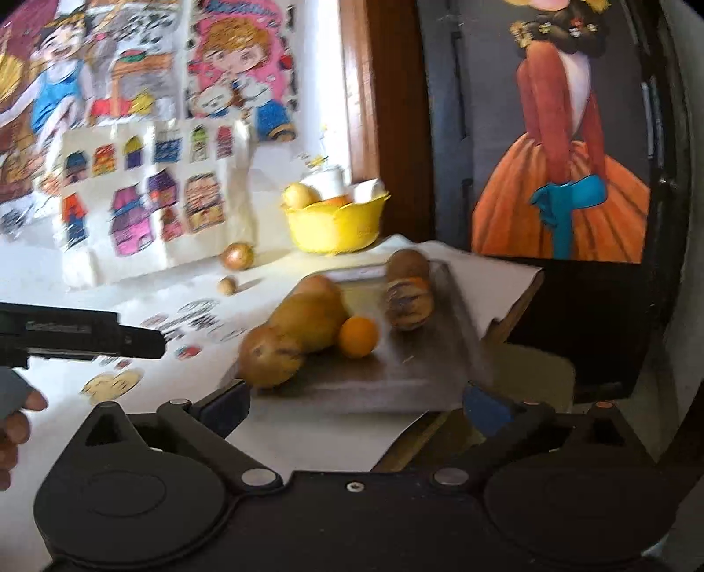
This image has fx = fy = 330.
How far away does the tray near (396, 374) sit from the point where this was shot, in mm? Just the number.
247
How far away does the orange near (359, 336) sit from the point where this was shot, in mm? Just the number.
266
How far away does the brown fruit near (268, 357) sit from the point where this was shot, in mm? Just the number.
233
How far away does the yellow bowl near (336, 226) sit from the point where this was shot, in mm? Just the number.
546
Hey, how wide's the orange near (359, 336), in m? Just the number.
0.033
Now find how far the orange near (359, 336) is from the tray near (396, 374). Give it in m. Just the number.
0.044
